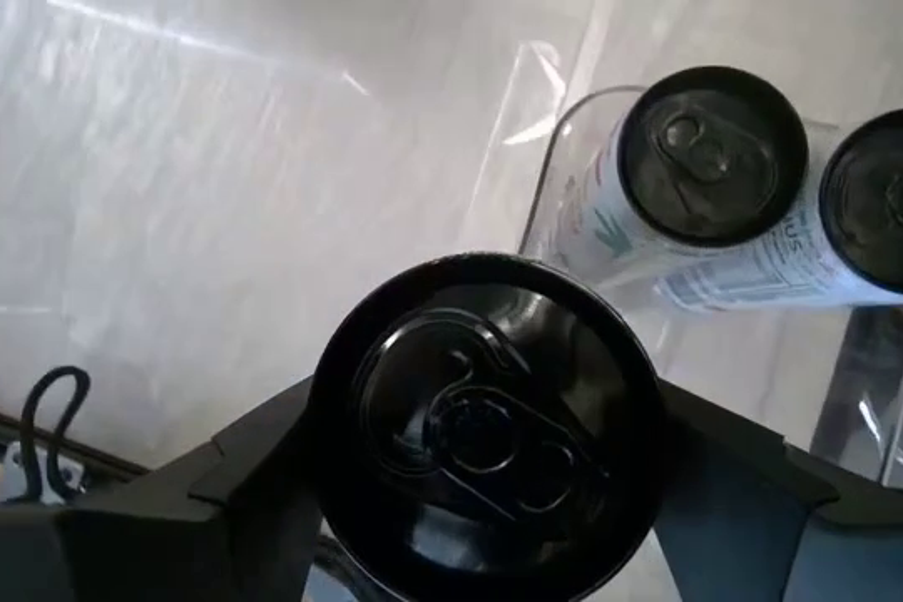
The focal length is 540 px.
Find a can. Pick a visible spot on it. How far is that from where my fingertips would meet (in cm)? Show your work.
Where the fingertips would meet: pixel (488, 400), depth ≈ 11.0 cm
Can: pixel (689, 183), depth ≈ 14.7 cm
Forward = object depth - fingertip depth = 14.7 - 11.0 = 3.7 cm
Right of the fingertips ≈ 5.8 cm
Down from the fingertips ≈ -5.2 cm
Straight-line distance = sqrt(forward^2 + right^2 + down^2) = sqrt(3.7^2 + 5.8^2 + (-5.2)^2) = 8.6 cm
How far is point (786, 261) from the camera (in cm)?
16.5
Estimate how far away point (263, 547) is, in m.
0.07
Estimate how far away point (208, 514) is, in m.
0.06
